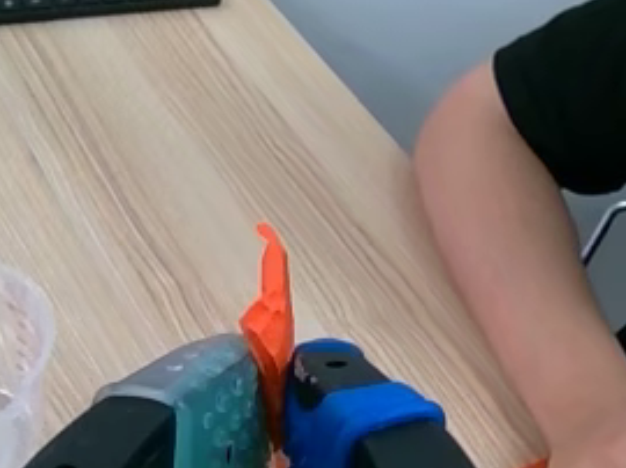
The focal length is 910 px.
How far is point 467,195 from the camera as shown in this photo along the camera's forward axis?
0.590m

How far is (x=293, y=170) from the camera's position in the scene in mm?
658

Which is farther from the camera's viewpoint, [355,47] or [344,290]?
[355,47]

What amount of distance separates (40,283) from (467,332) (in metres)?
0.260

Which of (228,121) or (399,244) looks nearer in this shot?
(399,244)

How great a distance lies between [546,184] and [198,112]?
0.854ft

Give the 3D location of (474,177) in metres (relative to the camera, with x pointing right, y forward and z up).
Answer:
(0.105, 0.594, 0.036)

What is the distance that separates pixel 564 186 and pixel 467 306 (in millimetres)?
112

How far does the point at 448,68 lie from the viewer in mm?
937

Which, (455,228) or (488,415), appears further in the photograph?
(455,228)

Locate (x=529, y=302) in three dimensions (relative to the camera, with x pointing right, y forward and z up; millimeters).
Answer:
(128, 531, -40)

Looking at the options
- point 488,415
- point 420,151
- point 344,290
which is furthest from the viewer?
point 420,151

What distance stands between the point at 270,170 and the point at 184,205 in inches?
2.89

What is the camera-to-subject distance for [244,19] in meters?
0.790

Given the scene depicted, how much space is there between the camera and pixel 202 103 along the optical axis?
2.290ft

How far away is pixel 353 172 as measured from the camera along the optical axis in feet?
2.189

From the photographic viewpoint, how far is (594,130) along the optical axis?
0.584m

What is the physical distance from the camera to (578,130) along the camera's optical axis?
588 millimetres

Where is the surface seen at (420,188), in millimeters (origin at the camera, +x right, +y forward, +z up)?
(76, 642, 31)

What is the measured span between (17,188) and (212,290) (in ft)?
0.478

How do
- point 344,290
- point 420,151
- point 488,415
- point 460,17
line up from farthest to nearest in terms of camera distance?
point 460,17, point 420,151, point 344,290, point 488,415

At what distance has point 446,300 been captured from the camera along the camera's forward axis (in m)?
0.586

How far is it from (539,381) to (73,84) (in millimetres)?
400
